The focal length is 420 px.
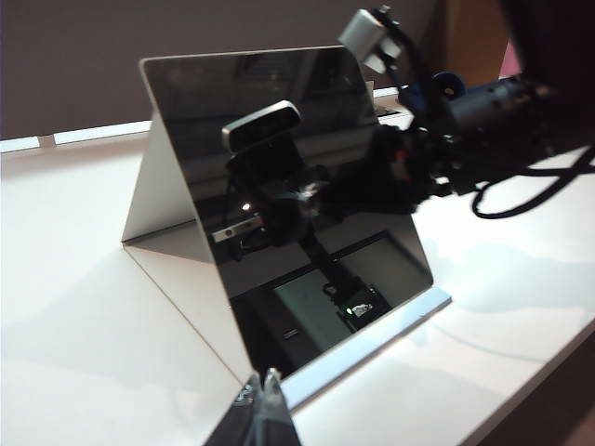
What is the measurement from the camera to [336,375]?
296 millimetres

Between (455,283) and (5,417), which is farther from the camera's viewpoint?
(455,283)

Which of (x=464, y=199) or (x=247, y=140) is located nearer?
(x=247, y=140)

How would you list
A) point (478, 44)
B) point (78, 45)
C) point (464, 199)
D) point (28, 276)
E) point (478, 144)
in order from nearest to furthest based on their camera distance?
point (478, 144) → point (28, 276) → point (464, 199) → point (78, 45) → point (478, 44)

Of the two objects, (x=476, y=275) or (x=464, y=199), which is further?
(x=464, y=199)

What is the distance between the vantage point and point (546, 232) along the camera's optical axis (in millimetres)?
494

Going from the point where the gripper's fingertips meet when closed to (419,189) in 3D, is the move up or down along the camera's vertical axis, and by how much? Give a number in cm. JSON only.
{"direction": "up", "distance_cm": 6.0}

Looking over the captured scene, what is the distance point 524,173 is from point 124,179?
490mm

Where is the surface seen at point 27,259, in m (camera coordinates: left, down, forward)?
(0.263, 0.034, 0.401)

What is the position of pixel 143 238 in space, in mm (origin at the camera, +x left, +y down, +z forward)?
(169, 15, 442)

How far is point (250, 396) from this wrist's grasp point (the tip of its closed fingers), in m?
0.006

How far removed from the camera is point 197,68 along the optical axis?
27.6 centimetres

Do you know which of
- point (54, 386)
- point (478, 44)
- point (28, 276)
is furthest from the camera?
point (478, 44)

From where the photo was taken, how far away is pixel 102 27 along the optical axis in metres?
0.632

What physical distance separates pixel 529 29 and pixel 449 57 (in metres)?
0.969

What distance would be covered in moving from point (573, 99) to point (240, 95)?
19.9cm

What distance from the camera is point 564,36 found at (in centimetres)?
21.6

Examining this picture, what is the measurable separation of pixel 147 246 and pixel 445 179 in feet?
0.987

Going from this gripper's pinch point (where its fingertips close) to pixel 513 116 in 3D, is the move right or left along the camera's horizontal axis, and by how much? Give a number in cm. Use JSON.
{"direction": "right", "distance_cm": 12.9}

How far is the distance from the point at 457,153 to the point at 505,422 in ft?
0.619

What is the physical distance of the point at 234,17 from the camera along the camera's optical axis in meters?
0.749

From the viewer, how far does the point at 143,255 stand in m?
0.416

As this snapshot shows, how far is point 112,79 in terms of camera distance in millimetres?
674

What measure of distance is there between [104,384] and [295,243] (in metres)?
0.158

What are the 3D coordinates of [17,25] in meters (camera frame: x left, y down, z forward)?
(0.390, -0.269, 0.568)

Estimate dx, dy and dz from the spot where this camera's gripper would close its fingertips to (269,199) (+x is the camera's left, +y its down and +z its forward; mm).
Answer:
(15, -55, 186)

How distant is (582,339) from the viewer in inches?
13.62
